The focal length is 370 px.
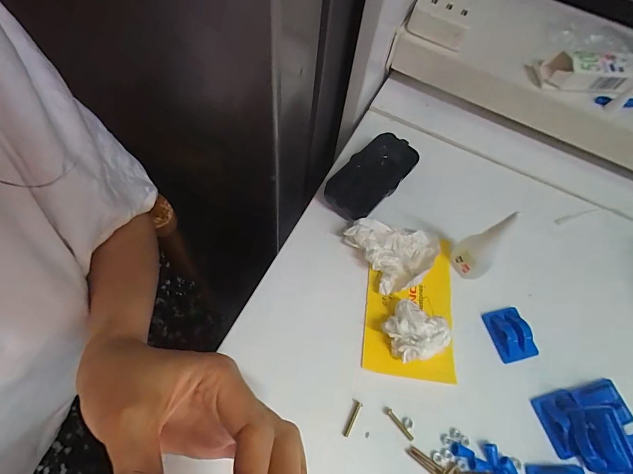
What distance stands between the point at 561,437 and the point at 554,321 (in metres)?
0.097

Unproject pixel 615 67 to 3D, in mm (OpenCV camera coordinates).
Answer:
(302, -171, 371)

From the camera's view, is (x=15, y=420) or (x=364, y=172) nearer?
(x=15, y=420)

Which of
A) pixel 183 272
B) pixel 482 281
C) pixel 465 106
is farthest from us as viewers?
pixel 183 272

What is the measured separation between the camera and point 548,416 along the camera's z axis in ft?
0.943

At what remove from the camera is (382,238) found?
1.123ft

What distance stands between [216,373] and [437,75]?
39.9 cm

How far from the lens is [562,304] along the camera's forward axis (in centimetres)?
34.1

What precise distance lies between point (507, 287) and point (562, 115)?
205 mm

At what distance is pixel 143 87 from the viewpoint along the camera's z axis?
0.475 meters

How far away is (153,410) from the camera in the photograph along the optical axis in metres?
0.171

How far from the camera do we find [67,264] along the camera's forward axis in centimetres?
26.5

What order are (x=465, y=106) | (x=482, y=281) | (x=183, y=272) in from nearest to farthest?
1. (x=482, y=281)
2. (x=465, y=106)
3. (x=183, y=272)

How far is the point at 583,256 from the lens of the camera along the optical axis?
36.4 cm

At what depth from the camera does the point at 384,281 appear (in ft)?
1.067

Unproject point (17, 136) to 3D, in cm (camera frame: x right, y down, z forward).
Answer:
(-18.1, -6.0, 22.2)

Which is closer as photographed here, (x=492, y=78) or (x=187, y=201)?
(x=492, y=78)

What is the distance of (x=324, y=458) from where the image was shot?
0.268m

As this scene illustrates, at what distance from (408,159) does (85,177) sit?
0.959 ft

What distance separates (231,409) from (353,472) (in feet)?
0.481

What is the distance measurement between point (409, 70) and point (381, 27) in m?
0.067

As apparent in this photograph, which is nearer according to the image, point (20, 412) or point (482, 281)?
point (20, 412)

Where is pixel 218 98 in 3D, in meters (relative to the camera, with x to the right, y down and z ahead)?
(-0.118, -0.167, 0.442)
